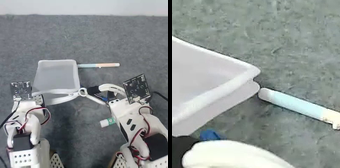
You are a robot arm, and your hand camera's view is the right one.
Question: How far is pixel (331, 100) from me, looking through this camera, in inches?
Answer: 14.6 in.

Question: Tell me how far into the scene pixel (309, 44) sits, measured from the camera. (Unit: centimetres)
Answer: 42.8 cm.

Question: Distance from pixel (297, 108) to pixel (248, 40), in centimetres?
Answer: 12.2 cm.

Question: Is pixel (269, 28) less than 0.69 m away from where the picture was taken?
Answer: Yes.

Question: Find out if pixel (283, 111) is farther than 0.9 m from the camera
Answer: No.

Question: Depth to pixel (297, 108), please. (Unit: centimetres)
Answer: 35.1 cm.

